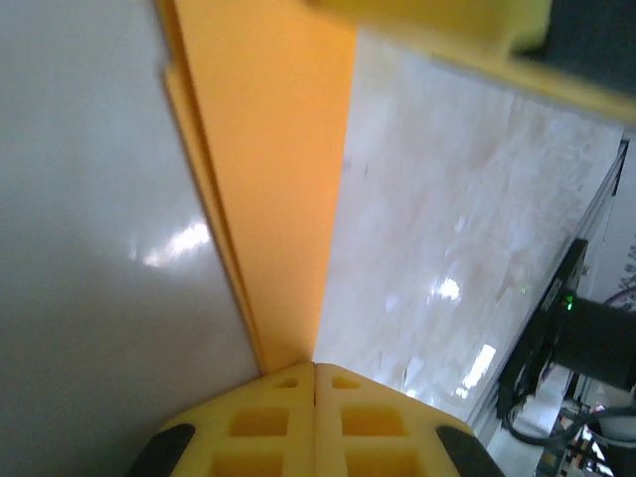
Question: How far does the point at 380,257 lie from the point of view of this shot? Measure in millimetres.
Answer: 107 millimetres

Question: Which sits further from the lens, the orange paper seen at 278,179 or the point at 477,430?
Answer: the point at 477,430

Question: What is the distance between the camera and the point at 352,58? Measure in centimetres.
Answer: 7.6 centimetres

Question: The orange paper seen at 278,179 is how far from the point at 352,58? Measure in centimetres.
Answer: 2.9 centimetres

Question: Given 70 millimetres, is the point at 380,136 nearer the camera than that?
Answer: no

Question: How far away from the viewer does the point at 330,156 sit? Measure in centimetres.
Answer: 8.0 centimetres

